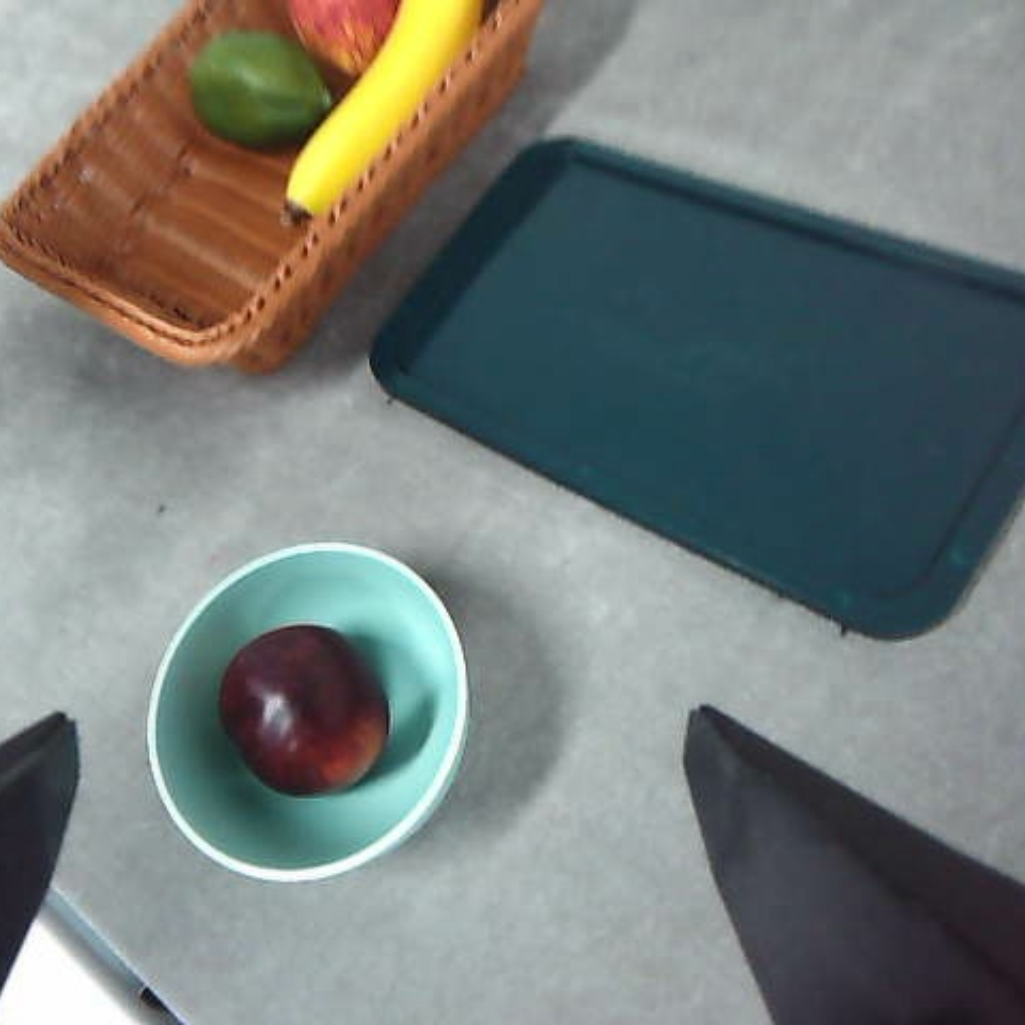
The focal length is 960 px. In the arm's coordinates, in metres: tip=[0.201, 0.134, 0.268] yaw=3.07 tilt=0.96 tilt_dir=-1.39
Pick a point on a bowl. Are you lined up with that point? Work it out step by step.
Bowl: pixel (417, 622)
Spot straight below the gripper: (625, 962)
Gap right in the image ≈ -0.061 m
Gap up in the image ≈ 0.118 m
Image right, in the arm's axes = (cos(yaw), sin(yaw)) = (cos(3.07), sin(3.07)) = (-0.997, 0.072)
Image up, in the arm's axes = (-sin(yaw), cos(yaw)) = (-0.072, -0.997)
Move = gap right * image right + gap up * image up = -0.061 * (-0.997, 0.072) + 0.118 * (-0.072, -0.997) = (0.052, -0.122) m
Target = tip + move = (0.201, 0.134) + (0.052, -0.122) = (0.253, 0.012) m
Length of the move = sqrt(0.052^2 + (-0.122)^2) = 0.133 m
Lined up (within 0.02 m)? 0.133 >= 0.02, so no
